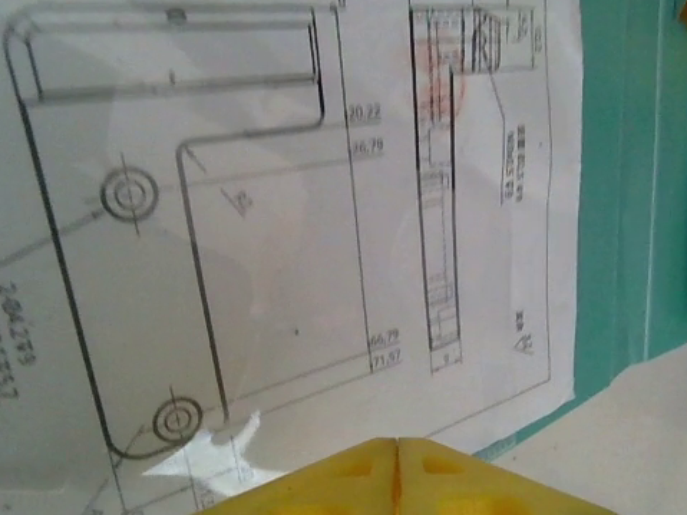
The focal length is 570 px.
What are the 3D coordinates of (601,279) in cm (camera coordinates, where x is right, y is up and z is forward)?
(7.6, -0.6, 16.0)

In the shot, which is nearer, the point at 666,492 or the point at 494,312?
the point at 494,312

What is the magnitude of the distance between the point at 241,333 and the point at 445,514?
5.1 cm

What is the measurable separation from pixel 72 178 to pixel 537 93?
100 millimetres

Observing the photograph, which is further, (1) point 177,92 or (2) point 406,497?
(1) point 177,92

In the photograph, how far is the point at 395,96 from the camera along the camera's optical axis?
111mm

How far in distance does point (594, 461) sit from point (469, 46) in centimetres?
14.2

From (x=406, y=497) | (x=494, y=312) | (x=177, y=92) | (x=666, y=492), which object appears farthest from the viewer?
(x=666, y=492)

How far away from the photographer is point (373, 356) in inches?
4.80

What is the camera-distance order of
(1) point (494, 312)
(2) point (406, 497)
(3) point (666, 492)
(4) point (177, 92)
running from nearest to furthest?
(2) point (406, 497) < (4) point (177, 92) < (1) point (494, 312) < (3) point (666, 492)

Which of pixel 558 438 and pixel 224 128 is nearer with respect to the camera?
pixel 224 128

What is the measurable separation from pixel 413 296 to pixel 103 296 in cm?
6.3

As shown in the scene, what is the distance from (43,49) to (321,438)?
86 mm

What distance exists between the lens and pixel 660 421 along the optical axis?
20.0 cm

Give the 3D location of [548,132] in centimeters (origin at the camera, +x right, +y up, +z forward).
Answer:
(5.0, 3.1, 13.4)

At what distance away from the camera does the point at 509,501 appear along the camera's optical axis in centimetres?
6.9

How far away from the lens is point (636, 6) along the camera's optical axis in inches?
5.59

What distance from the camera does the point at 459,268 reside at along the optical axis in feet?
0.426

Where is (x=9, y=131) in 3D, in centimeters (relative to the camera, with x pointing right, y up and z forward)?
(-4.6, 1.7, 8.1)

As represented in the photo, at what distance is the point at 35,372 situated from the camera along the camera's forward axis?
89mm

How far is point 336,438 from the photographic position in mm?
122

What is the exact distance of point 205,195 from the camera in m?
0.096

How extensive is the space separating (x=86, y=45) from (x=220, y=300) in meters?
0.045
